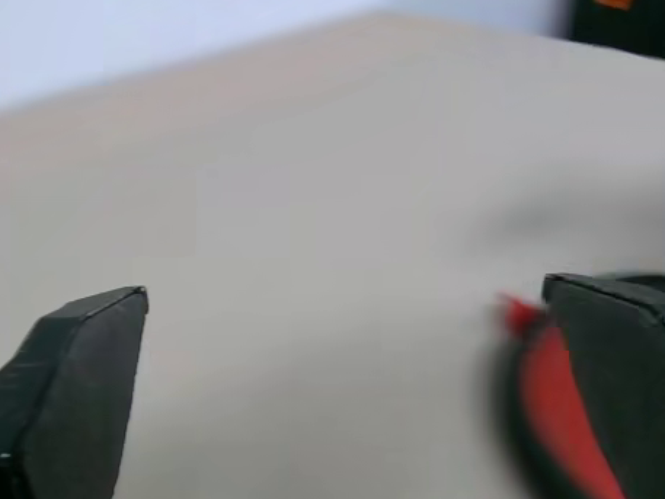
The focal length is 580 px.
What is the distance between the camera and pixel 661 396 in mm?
76

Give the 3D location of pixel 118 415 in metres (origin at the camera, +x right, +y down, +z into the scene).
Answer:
(-0.032, 0.025, 0.084)

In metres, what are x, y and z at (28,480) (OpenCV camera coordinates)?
(-0.032, 0.024, 0.058)

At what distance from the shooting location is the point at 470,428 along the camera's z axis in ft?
0.769

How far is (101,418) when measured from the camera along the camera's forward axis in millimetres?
77

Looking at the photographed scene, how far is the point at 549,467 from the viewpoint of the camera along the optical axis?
0.216m

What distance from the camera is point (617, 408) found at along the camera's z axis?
86 mm

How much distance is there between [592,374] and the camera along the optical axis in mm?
92

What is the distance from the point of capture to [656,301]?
0.082 meters

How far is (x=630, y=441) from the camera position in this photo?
0.270ft

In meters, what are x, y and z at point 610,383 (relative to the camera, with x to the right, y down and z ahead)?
(0.041, 0.020, 0.088)

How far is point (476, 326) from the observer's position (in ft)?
0.915
